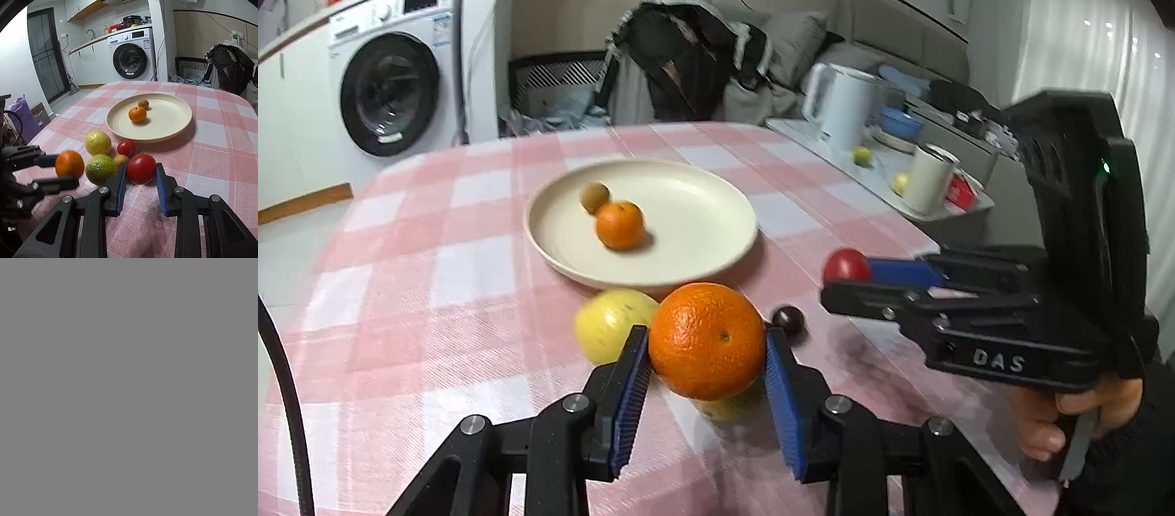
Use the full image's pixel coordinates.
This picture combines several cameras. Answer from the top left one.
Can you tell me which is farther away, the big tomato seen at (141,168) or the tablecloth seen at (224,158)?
the tablecloth
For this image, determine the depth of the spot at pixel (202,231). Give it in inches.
about 3.3 in
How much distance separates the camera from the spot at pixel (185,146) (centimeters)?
about 20.2 cm
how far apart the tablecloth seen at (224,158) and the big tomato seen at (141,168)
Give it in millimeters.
about 165 mm
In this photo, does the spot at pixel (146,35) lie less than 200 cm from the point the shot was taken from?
yes
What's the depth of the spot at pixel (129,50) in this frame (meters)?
about 1.291 m
